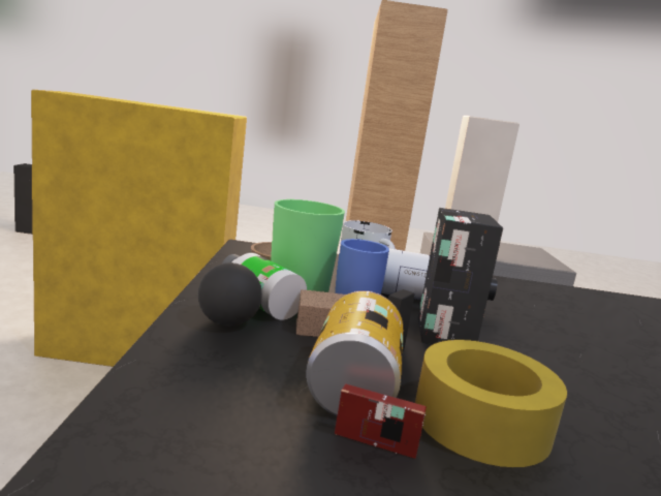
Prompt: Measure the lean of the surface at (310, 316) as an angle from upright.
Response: Approximately 0 deg

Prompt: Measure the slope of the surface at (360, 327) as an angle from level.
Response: Approximately 1 deg

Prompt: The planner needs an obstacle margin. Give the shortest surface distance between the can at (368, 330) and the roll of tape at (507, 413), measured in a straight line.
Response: Approximately 18 mm

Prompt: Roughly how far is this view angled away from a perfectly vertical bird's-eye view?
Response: Approximately 75 deg

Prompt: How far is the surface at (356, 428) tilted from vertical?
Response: Approximately 0 deg

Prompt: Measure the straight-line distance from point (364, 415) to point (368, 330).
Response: Approximately 64 mm

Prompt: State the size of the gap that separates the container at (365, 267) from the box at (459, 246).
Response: Approximately 49 mm

